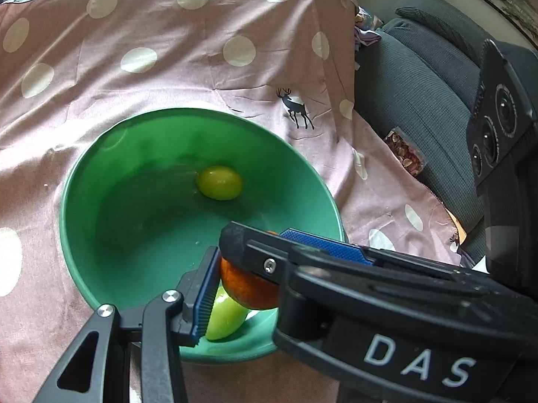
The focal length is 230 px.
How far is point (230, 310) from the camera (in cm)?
14.3
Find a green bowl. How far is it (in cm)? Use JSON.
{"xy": [138, 225], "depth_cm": 17.9}
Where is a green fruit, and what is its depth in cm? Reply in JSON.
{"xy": [221, 183], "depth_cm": 21.8}
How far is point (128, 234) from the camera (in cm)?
16.9
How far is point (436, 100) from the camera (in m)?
0.47
